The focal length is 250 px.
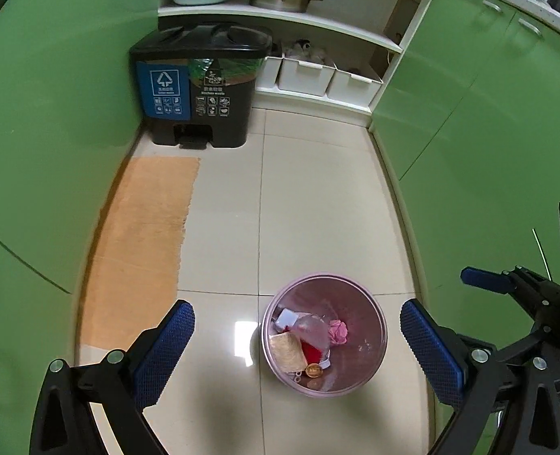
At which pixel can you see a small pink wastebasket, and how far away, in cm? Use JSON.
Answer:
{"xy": [346, 361], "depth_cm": 43.3}

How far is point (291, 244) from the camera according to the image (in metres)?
0.67

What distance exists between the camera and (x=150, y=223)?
24.81 inches

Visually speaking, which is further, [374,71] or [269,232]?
[374,71]

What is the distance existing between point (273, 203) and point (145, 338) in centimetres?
66.2

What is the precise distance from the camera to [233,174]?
2.501ft

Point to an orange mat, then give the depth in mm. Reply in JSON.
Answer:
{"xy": [142, 239], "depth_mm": 602}

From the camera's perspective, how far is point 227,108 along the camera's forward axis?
2.228 feet

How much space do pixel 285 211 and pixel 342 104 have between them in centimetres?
59.3

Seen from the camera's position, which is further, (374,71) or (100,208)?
(374,71)

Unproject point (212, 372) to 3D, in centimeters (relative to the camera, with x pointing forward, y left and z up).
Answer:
(47.1, 15.6, -31.9)

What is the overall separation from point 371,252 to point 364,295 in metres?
0.33

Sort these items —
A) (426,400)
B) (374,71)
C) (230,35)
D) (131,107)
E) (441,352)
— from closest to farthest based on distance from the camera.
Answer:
1. (441,352)
2. (426,400)
3. (230,35)
4. (131,107)
5. (374,71)

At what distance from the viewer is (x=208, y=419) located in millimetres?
410

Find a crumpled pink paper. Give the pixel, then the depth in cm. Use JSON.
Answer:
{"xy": [339, 331], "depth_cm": 47.0}

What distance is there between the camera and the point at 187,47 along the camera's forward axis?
484 mm

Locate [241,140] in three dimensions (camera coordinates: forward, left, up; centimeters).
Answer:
(82.3, 13.6, 30.4)

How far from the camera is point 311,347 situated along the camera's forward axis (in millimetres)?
472

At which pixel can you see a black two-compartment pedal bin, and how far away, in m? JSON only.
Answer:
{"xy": [198, 86], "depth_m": 0.591}

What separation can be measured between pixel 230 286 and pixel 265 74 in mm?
798

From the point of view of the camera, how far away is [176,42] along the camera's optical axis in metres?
0.50
